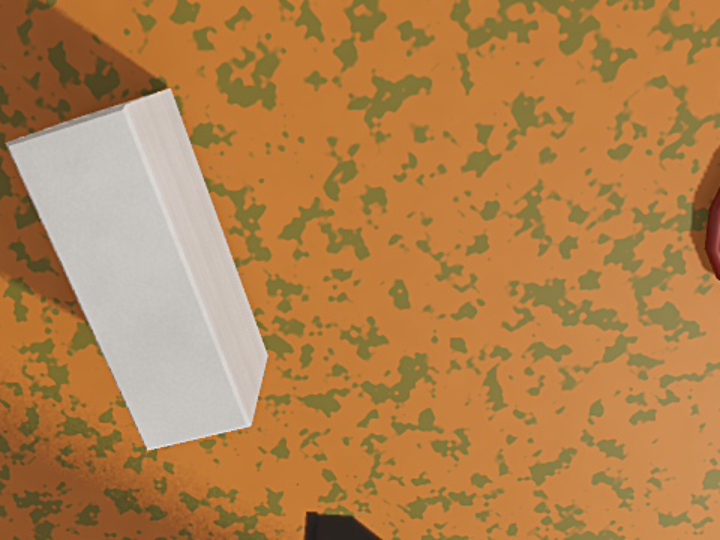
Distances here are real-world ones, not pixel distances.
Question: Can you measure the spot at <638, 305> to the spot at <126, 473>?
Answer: About 180 millimetres

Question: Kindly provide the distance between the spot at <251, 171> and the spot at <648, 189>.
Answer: About 115 millimetres

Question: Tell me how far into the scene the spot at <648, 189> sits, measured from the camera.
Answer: About 195 millimetres

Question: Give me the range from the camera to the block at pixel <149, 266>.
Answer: About 156 millimetres

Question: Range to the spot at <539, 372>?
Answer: About 216 millimetres

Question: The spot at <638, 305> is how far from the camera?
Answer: About 208 millimetres

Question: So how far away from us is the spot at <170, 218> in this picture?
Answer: About 153 millimetres

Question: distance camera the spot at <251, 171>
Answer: About 190 millimetres

